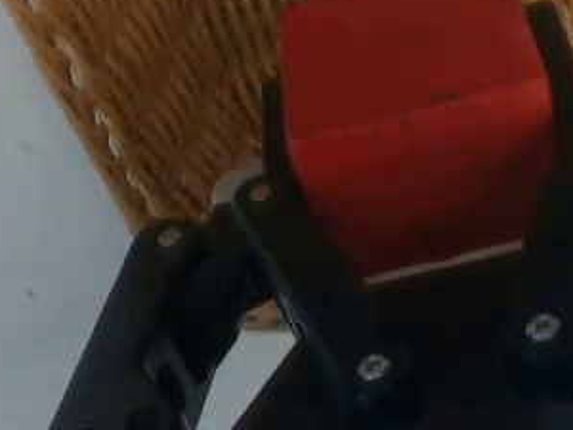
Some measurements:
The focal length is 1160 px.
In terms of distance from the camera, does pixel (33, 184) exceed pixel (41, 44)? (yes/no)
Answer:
Yes
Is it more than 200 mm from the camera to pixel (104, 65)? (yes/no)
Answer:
Yes
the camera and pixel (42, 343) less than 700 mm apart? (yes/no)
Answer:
Yes
